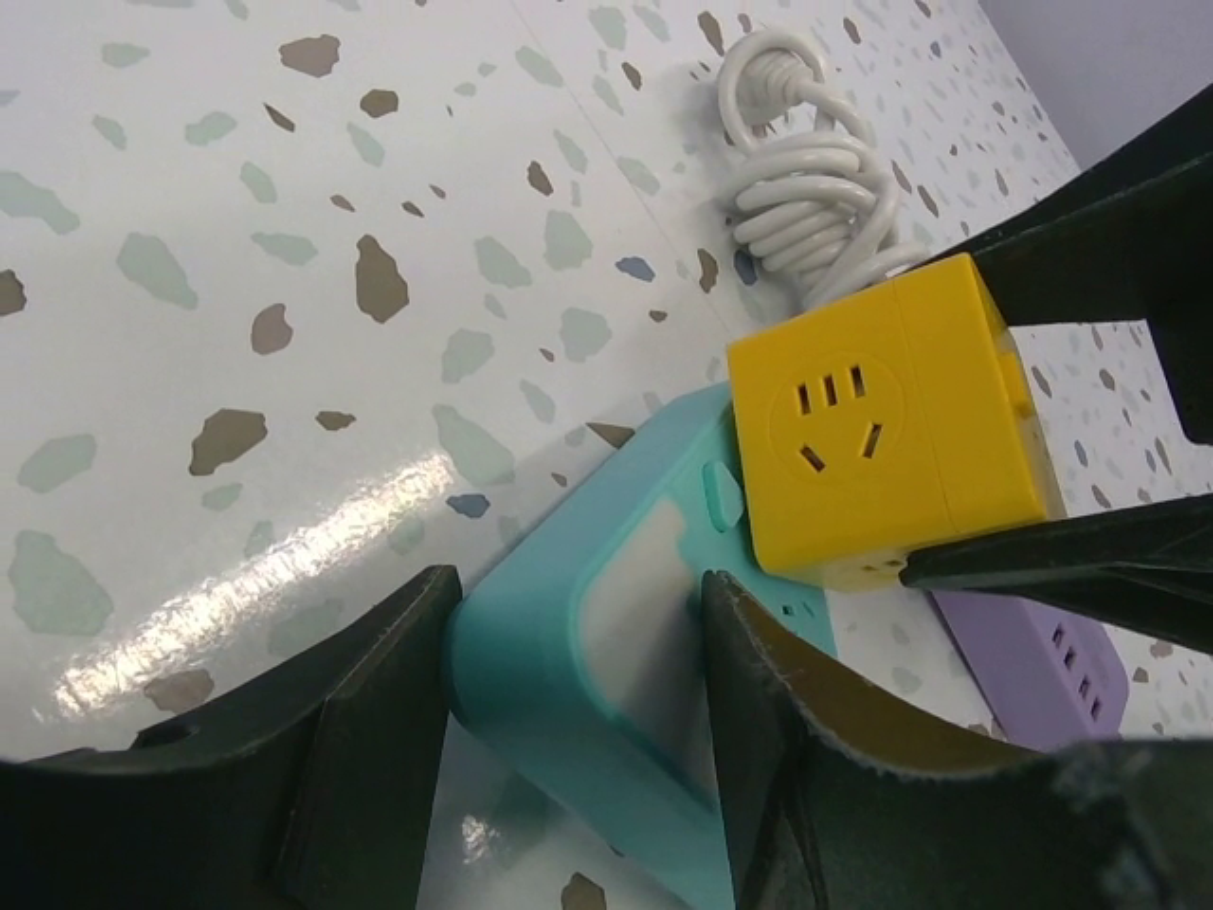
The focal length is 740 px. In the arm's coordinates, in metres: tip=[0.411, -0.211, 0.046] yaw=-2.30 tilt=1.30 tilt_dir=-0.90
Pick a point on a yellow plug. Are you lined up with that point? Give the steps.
Yellow plug: at (891, 440)
Spot straight below the gripper: (577, 583)
Error right in the image: about 0.050 m
Error up in the image: about 0.028 m
Image right, in the arm's axes = (cos(yaw), sin(yaw)) = (cos(-2.30), sin(-2.30)) = (-0.666, -0.746)
Image up, in the arm's axes = (-sin(yaw), cos(yaw)) = (0.746, -0.666)
Move = error right * image right + error up * image up = 0.050 * (-0.666, -0.746) + 0.028 * (0.746, -0.666) = (-0.012, -0.056) m
Target = tip + move = (0.411, -0.211) + (-0.012, -0.056) = (0.399, -0.267) m
Length of the move = sqrt((-0.012)^2 + (-0.056)^2) = 0.057 m
Lined up (within 0.02 m)? 0.057 >= 0.02, so no
